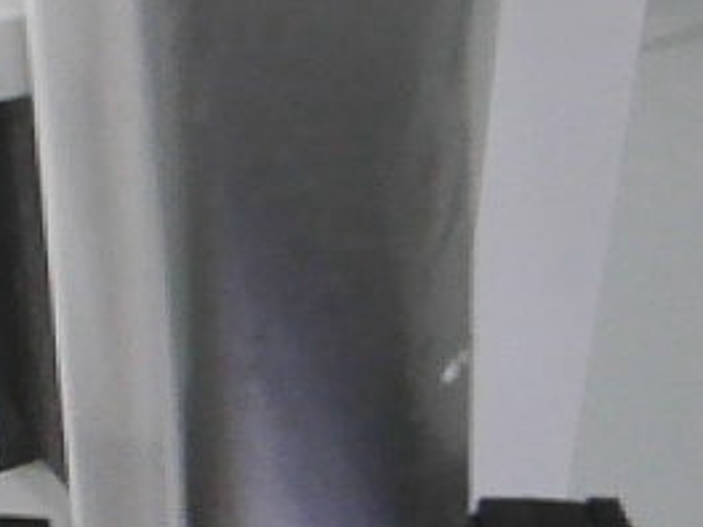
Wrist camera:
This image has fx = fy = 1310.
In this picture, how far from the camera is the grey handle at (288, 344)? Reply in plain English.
About 10.0 cm.
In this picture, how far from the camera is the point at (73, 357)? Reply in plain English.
About 10.6 cm.
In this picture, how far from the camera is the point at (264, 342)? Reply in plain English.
About 9.9 cm.
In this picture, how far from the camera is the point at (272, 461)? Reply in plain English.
About 10.2 cm.
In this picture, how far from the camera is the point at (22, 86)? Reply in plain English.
About 20.0 cm.
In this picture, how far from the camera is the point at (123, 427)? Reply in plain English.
About 10.3 cm.
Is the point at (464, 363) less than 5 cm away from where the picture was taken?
No.
